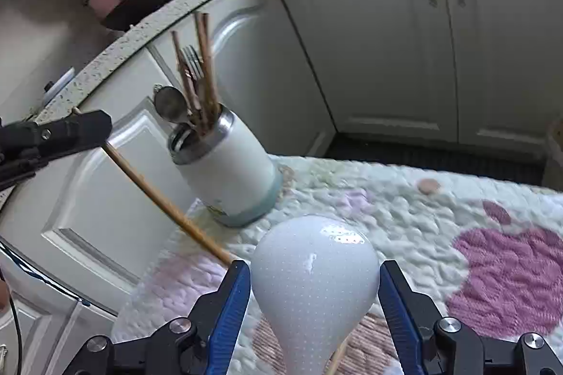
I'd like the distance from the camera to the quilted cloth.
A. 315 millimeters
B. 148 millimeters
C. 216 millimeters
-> C.
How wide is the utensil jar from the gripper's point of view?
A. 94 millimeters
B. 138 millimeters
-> A.
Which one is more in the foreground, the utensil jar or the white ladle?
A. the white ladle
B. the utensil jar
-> A.
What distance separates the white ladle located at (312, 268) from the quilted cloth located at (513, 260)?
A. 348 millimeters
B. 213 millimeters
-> B.
